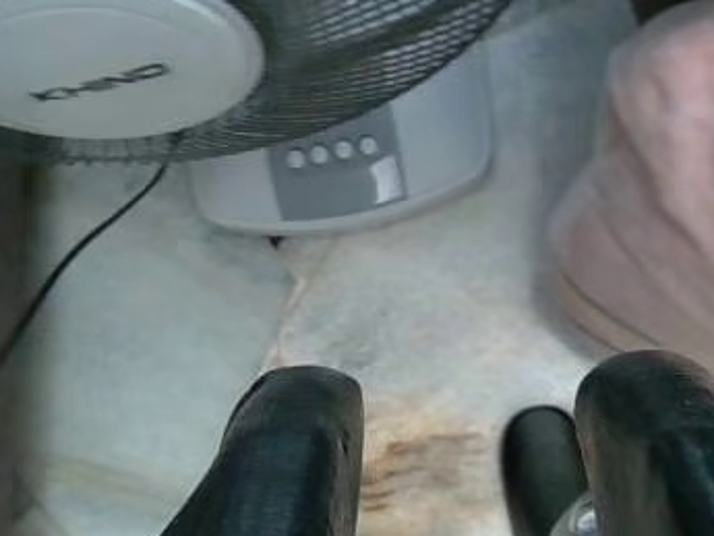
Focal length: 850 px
the camera and pixel (493, 131) less than 30 centimetres apart? Answer yes or no.
no
Relative to the camera, is pixel (290, 172) farther off than pixel (708, 158)? Answer yes or no.
yes
Camera-to-pixel (588, 239) range in centimeters?
45.0 centimetres
Let me know the depth of pixel (547, 44). Give it in centimeters.
63.6 centimetres
